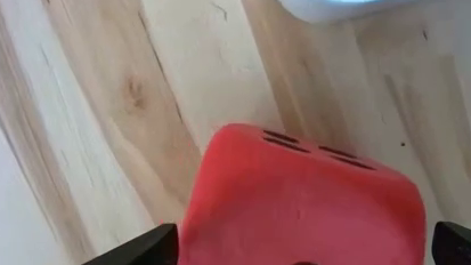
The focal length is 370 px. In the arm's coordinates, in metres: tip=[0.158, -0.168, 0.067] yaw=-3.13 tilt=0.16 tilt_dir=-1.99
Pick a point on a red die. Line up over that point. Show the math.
Red die: pixel (301, 258)
Spot straight below the gripper: (310, 237)
Offset right in the picture: about -0.003 m
Offset up in the picture: about -0.005 m
Picture right, in the arm's axes = (cos(yaw), sin(yaw)) = (cos(-3.13), sin(-3.13)) = (-1.000, -0.012)
Picture up, in the arm's axes = (-sin(yaw), cos(yaw)) = (0.012, -1.000)
Move = offset right * picture right + offset up * picture up = -0.003 * (-1.000, -0.012) + (-0.005) * (0.012, -1.000) = (0.003, 0.005) m
Target = tip + move = (0.158, -0.168) + (0.003, 0.005) = (0.161, -0.163) m
Distance to move = sqrt(0.003^2 + 0.005^2) = 0.006 m
Lined up already (within 0.02 m)? 0.006 < 0.02, so yes
